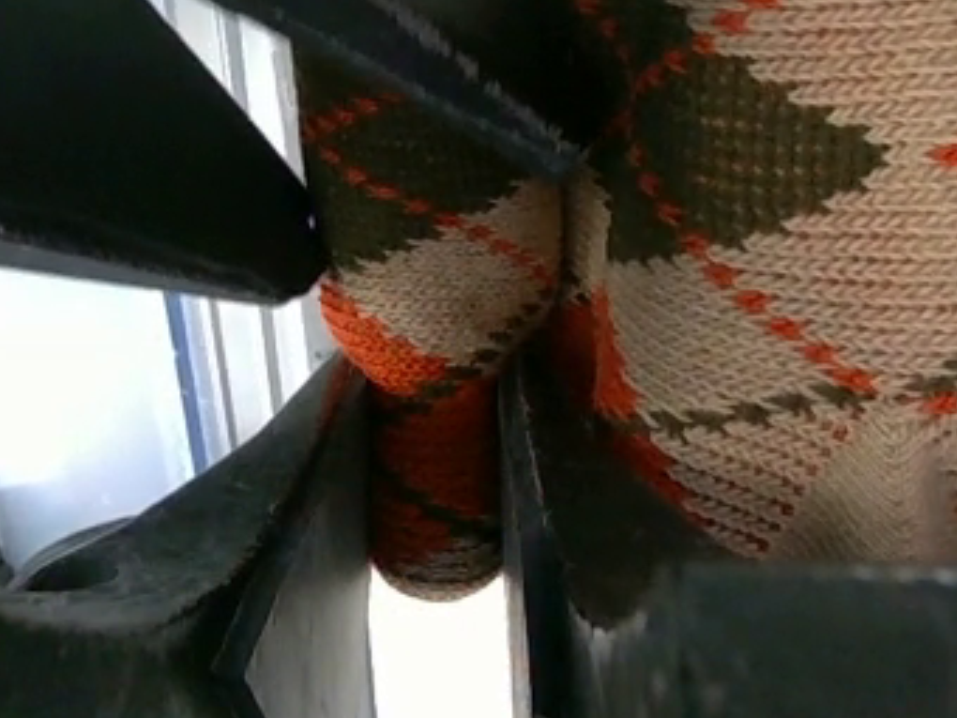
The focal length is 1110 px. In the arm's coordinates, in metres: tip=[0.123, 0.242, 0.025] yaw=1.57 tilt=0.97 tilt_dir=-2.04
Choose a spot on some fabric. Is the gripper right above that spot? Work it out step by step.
Fabric: pixel (947, 249)
Spot straight below the gripper: (542, 321)
Gap right in the picture ~ 0.061 m
Gap up in the picture ~ 0.042 m
Picture right, in the arm's axes = (cos(yaw), sin(yaw)) = (cos(1.57), sin(1.57)) = (0.001, 1.000)
Picture up, in the arm's axes = (-sin(yaw), cos(yaw)) = (-1.000, 0.001)
Move = gap right * picture right + gap up * picture up = 0.061 * (0.001, 1.000) + 0.042 * (-1.000, 0.001) = (-0.042, 0.061) m
Target = tip + move = (0.123, 0.242) + (-0.042, 0.061) = (0.081, 0.303) m
Length of the move = sqrt((-0.042)**2 + 0.061**2) = 0.074 m
Lined up (within 0.02 m)? 0.074 >= 0.02, so no
